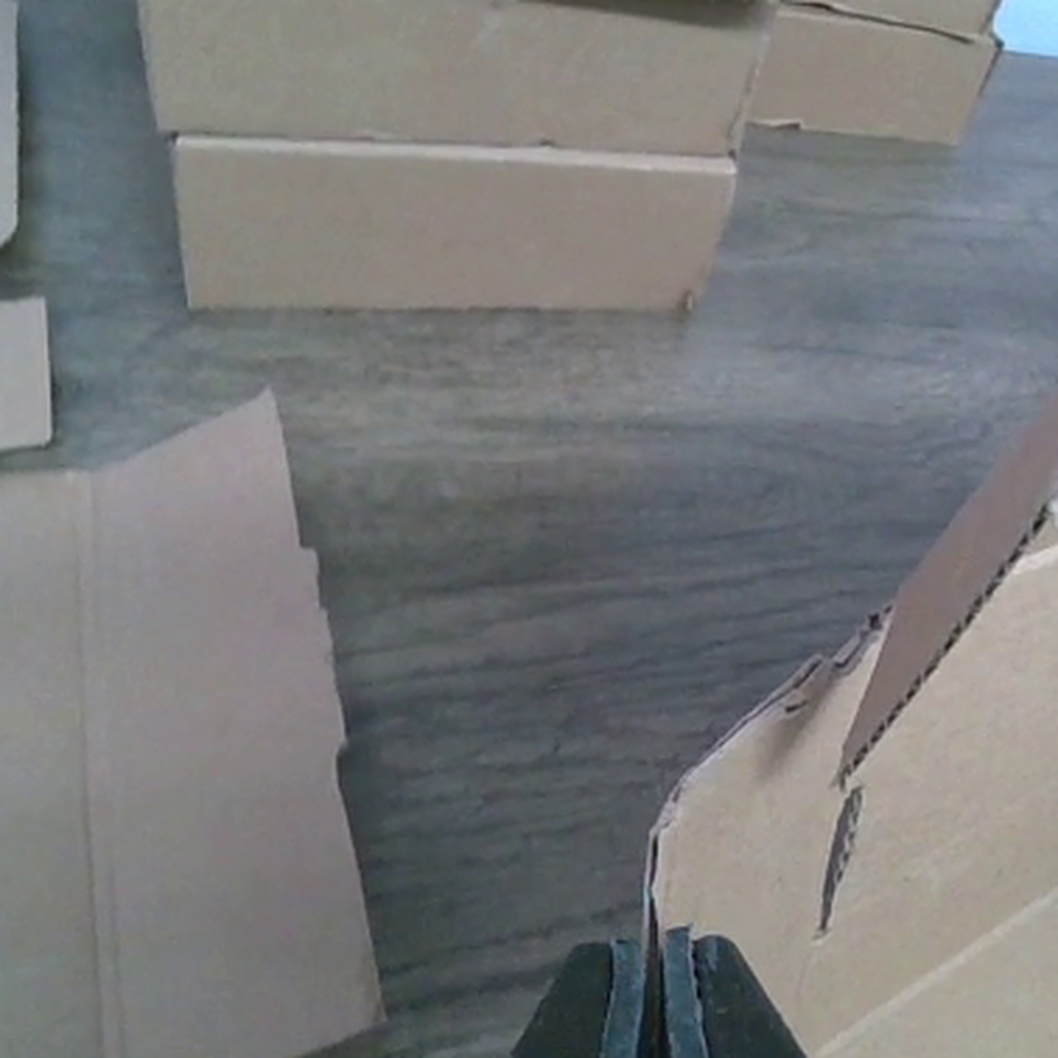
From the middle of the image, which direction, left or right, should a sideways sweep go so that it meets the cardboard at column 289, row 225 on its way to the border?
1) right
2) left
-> 2) left
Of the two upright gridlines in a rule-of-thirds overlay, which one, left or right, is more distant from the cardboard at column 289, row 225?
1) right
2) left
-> 1) right
